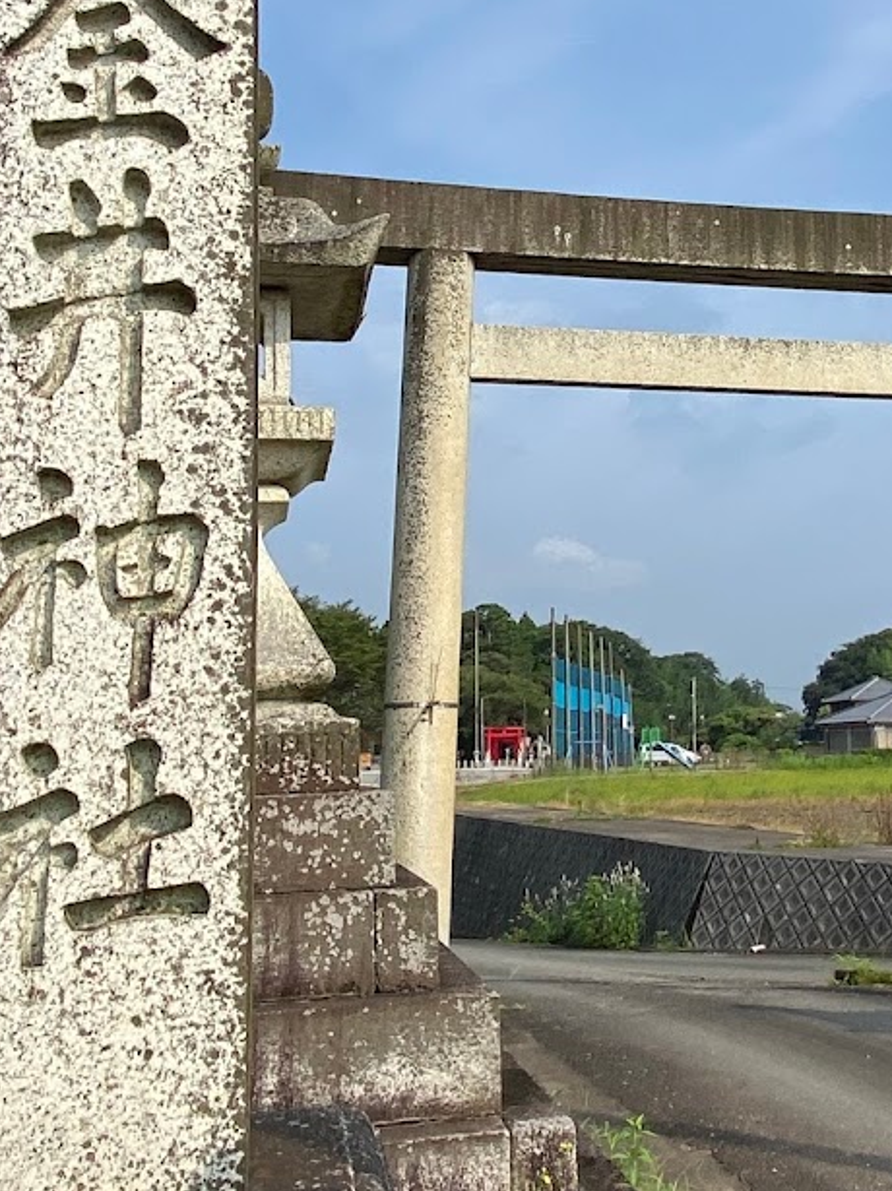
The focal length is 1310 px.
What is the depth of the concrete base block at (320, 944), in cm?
350.2
